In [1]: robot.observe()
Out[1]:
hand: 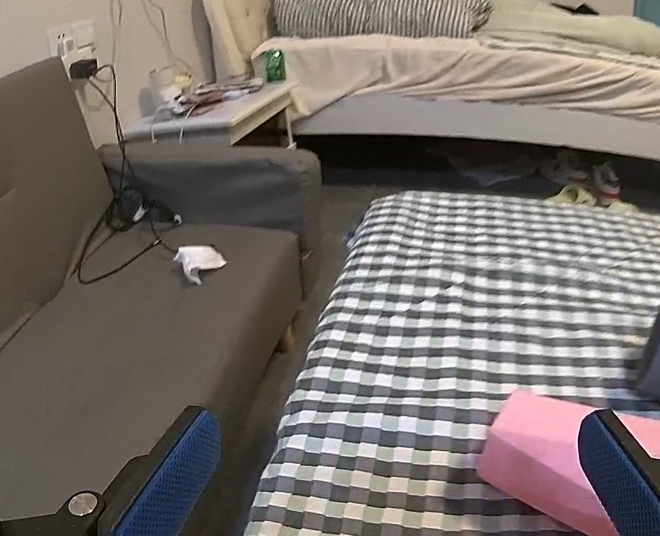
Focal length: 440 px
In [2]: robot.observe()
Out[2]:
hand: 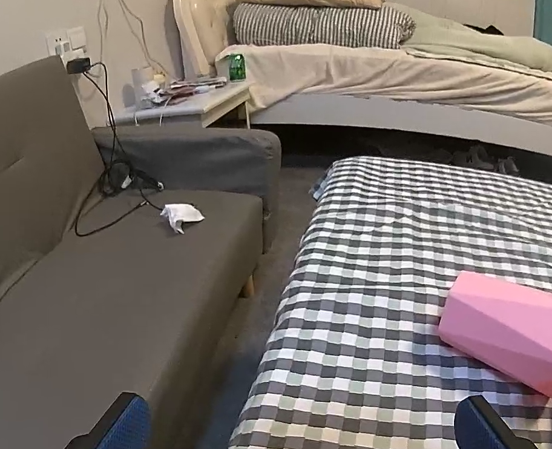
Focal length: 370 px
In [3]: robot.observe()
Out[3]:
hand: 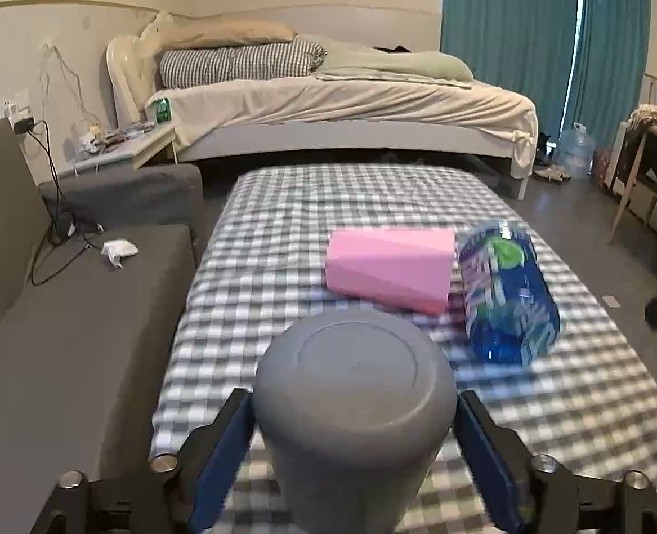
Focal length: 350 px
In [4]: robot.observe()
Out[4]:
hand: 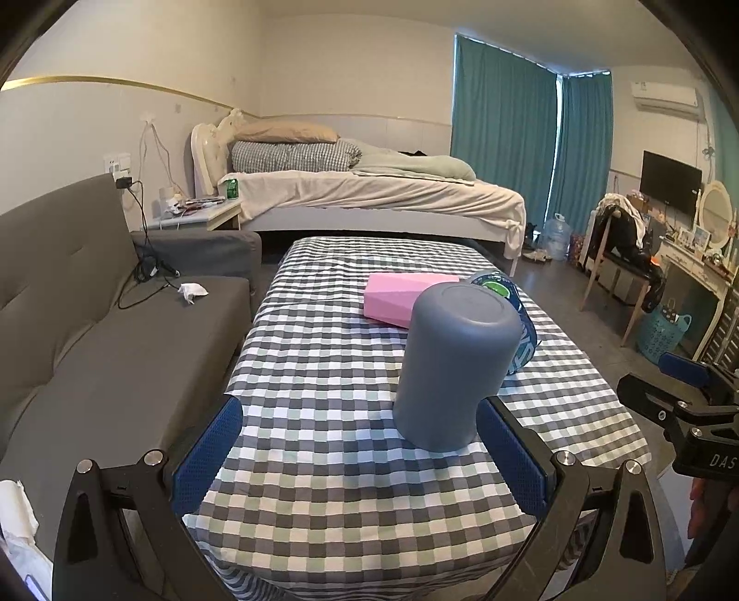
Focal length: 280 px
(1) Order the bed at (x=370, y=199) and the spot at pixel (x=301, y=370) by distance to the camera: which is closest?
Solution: The spot at pixel (x=301, y=370).
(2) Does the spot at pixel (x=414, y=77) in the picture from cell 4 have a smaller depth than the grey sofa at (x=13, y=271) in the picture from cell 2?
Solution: No.
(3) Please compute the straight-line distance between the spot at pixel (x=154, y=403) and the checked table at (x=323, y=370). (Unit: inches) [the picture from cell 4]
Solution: Roughly 16.5 inches.
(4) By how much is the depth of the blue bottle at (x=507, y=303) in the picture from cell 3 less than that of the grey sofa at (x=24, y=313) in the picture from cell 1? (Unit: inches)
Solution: 20.2 inches.
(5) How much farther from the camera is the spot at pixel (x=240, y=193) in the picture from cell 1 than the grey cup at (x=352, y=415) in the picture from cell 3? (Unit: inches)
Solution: 31.3 inches.
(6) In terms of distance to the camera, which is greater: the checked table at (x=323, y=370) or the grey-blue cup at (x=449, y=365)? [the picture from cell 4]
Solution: The checked table.
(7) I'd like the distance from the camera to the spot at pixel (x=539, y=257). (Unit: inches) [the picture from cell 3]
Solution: Roughly 13.4 inches.
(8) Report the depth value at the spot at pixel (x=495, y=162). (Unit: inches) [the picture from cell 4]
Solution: Roughly 106.6 inches.
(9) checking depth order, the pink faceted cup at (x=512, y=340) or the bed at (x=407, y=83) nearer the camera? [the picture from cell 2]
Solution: The pink faceted cup.
